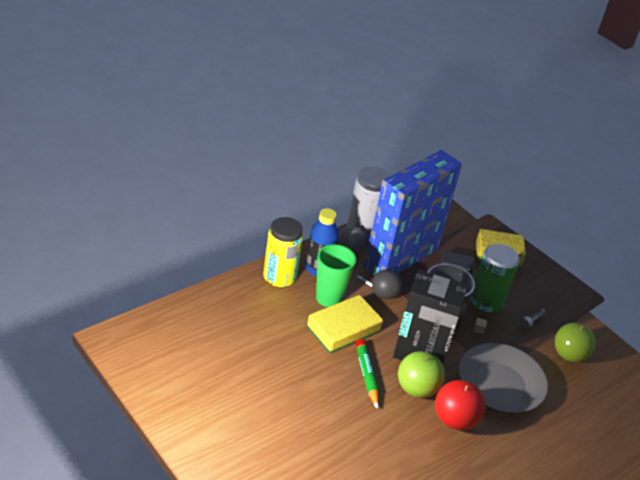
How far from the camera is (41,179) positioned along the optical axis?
3.03m

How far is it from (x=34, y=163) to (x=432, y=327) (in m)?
1.88

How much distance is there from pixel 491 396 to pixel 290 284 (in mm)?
422

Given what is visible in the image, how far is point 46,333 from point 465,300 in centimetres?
130.4

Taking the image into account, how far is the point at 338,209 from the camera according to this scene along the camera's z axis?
3107 mm

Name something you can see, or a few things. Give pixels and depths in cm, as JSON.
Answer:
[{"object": "jar", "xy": [283, 251], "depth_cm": 172.6}, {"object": "can", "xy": [494, 277], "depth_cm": 175.0}]

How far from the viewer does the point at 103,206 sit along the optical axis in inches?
116.81

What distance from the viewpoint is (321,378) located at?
163.6cm

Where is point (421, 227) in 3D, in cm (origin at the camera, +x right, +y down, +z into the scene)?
(19.3, -2.4, 181.8)

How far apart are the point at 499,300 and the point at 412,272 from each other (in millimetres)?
181

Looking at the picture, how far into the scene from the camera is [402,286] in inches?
72.22

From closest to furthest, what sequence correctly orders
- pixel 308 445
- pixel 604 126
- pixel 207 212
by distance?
pixel 308 445 → pixel 207 212 → pixel 604 126

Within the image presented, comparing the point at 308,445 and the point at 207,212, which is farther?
the point at 207,212

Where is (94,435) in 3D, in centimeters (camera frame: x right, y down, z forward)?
(-54.9, 47.6, 232.8)

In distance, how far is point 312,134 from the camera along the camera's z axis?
134.12 inches

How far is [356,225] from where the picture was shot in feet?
6.22

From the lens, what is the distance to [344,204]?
3.13 metres
